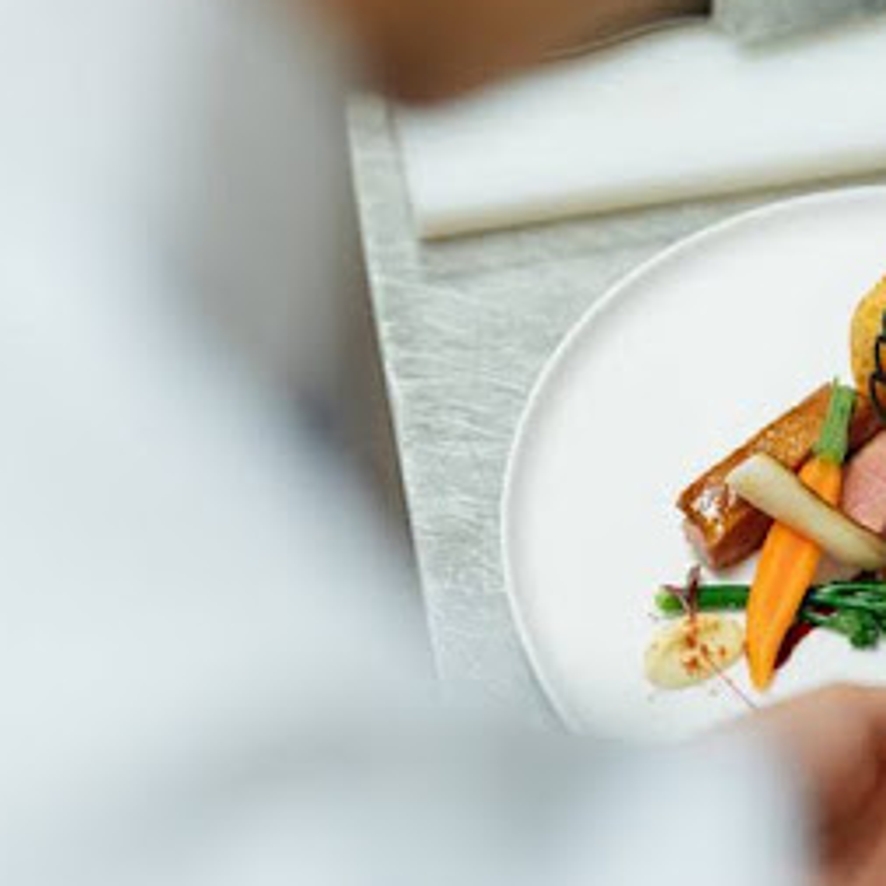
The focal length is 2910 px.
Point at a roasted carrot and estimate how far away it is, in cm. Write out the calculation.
Position in the image: (793, 548)
Endpoints: (751, 681), (849, 390)
Span in pixels = sqrt((849 - 751)^2 + (681 - 390)^2) = 307 px
Actual span ≈ 10.3 cm
Distance = focal length * actual span / span in pixels = 2910 * 10.3 / 307 = 97.6 cm
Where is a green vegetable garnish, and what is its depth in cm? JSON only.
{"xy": [821, 607], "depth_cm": 98.2}
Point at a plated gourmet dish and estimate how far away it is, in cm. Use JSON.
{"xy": [856, 488], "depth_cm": 100.3}
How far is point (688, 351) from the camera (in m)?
1.05
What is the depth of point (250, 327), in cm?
67.4
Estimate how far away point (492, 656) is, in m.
0.99
